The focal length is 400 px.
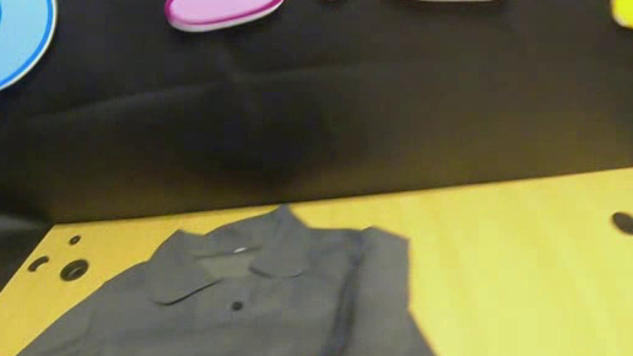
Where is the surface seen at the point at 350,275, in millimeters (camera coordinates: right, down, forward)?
(41, 121, 428)

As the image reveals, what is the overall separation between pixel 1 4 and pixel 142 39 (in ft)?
0.557

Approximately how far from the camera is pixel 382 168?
1.766 feet

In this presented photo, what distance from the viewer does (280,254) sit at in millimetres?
492

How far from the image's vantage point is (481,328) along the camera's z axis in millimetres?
357

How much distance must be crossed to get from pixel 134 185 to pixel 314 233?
27.6 centimetres

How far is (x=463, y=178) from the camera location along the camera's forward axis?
56.3cm

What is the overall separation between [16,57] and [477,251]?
605mm

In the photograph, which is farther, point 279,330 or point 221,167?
point 221,167

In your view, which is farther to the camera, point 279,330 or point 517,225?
point 517,225

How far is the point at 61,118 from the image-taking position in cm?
41.9

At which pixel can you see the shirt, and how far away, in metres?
[230, 349], 0.347 metres

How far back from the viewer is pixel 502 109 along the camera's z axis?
463 mm

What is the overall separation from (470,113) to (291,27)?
0.247 metres

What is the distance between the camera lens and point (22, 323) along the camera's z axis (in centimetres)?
39.7

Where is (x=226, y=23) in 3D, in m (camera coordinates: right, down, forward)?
(-0.080, -0.176, 0.360)

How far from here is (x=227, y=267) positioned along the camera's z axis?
1.569 ft
